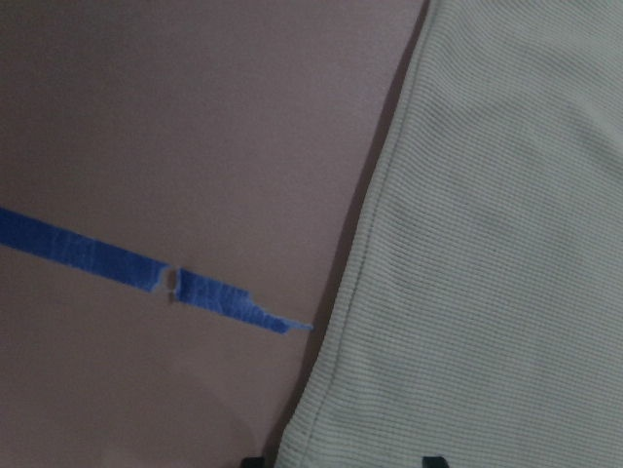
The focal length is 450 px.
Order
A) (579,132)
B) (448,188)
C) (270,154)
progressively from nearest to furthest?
(270,154) < (448,188) < (579,132)

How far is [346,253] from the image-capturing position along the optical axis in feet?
0.55

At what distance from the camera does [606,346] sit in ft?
0.66

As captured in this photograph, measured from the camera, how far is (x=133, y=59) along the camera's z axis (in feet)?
0.48

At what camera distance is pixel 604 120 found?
0.673ft

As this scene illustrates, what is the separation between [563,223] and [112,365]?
185 mm

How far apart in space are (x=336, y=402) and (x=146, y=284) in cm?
7.7

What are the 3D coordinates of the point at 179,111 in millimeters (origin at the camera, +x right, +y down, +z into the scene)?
(-44, -41, 150)

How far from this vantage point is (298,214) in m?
0.16

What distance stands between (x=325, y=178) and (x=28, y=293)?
10.2 centimetres

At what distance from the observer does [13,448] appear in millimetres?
132

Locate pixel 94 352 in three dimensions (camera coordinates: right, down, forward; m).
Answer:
(-0.067, 0.036, 0.140)

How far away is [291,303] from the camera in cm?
16.0

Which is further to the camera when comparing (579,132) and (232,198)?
(579,132)

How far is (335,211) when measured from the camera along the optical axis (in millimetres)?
166

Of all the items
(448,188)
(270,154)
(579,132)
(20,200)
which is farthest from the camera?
(579,132)

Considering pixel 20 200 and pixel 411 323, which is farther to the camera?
pixel 411 323

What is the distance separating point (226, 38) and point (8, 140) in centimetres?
7.6

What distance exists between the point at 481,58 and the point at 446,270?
8.9 cm

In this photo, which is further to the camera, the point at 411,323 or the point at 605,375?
the point at 605,375

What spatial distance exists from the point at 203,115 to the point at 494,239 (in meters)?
0.12

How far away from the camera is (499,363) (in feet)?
0.60

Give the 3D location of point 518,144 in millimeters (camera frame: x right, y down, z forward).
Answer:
(87, -39, 191)
